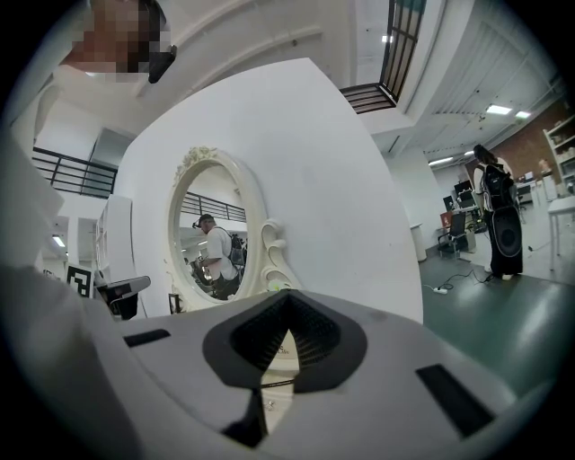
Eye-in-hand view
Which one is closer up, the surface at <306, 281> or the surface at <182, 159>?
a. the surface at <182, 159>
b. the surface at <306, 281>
b
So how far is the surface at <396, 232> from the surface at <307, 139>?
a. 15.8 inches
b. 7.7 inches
a
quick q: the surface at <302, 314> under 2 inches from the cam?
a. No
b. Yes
a
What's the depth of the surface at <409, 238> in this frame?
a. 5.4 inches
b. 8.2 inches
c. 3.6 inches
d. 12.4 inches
d
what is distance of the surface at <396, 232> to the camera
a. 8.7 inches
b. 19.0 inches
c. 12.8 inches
c
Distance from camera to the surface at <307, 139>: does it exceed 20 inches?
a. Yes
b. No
b
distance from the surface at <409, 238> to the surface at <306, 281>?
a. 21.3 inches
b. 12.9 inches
b
